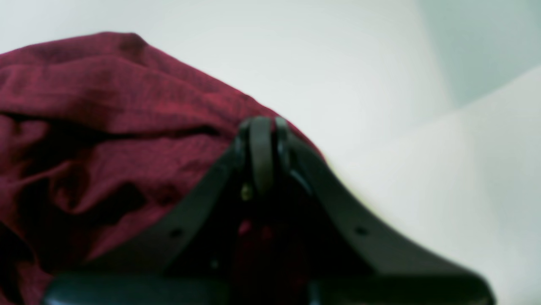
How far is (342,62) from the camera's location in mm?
133

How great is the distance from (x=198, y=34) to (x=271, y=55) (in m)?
0.049

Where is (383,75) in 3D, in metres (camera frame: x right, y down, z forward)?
(0.063, -0.044, 0.130)

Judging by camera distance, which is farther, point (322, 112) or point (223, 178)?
point (322, 112)

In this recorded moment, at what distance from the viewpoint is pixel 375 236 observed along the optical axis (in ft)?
0.192

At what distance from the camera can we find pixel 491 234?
11.3 cm

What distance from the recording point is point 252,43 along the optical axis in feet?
0.450

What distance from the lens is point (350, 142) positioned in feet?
0.400

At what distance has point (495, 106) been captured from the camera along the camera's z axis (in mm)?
128

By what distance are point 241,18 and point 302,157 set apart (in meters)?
0.102

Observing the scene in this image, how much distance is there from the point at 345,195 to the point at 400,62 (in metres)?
0.102

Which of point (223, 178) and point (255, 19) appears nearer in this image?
point (223, 178)

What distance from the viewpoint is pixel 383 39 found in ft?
0.446

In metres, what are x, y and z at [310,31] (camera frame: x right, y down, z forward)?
(0.024, -0.072, 0.137)

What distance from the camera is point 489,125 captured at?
12.6cm

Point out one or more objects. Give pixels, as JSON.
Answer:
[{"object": "t-shirt", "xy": [105, 127]}]

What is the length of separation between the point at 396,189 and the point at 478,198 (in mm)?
43
